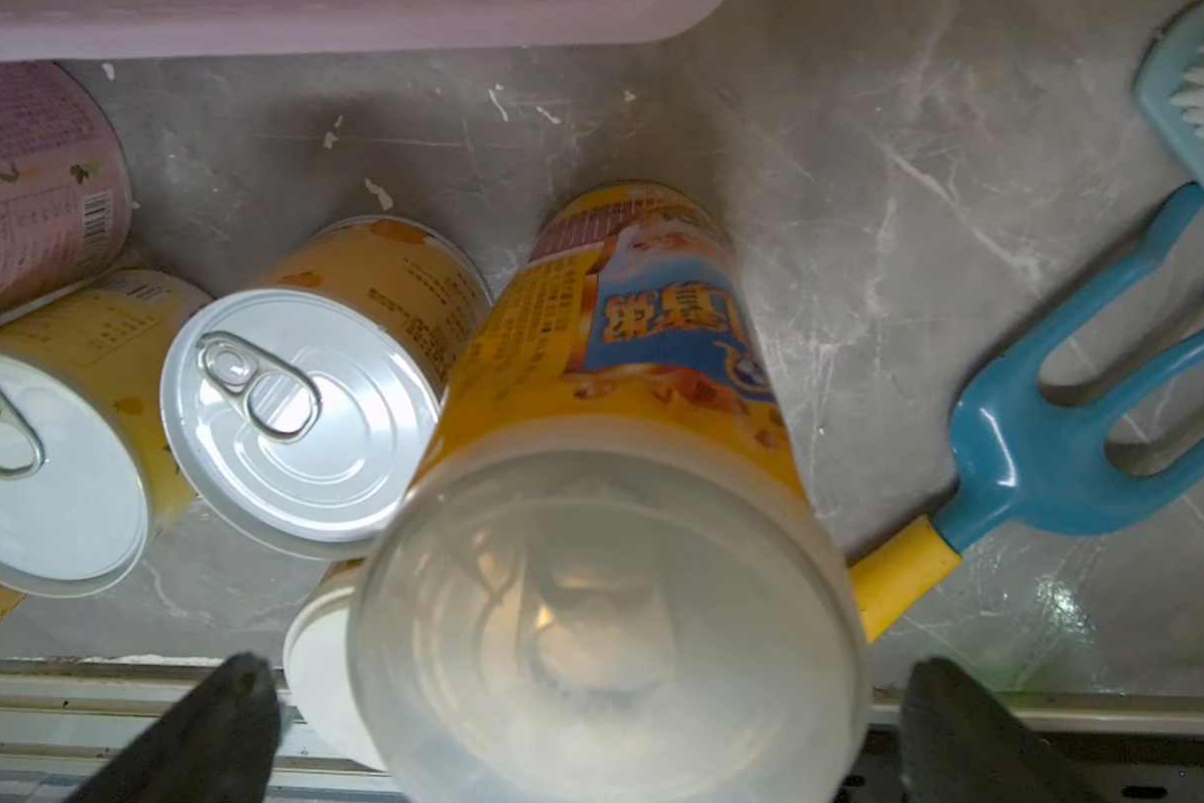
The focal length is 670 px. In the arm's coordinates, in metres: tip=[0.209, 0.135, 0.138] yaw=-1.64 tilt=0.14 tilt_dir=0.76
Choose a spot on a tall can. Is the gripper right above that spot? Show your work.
Tall can: pixel (618, 638)
Spot straight below the gripper: (581, 692)
Offset right in the picture ~ 0.005 m
Offset up in the picture ~ 0.018 m
Picture right, in the arm's axes = (cos(yaw), sin(yaw)) = (cos(-1.64), sin(-1.64)) = (-0.069, -0.998)
Picture up, in the arm's axes = (-sin(yaw), cos(yaw)) = (0.998, -0.069)
Move = offset right * picture right + offset up * picture up = 0.005 * (-0.069, -0.998) + 0.018 * (0.998, -0.069) = (0.018, -0.006) m
Target = tip + move = (0.209, 0.135) + (0.018, -0.006) = (0.227, 0.129) m
Length of the move = sqrt(0.018**2 + (-0.006)**2) = 0.019 m
Lined up (within 0.02 m)? 0.019 < 0.02, so yes
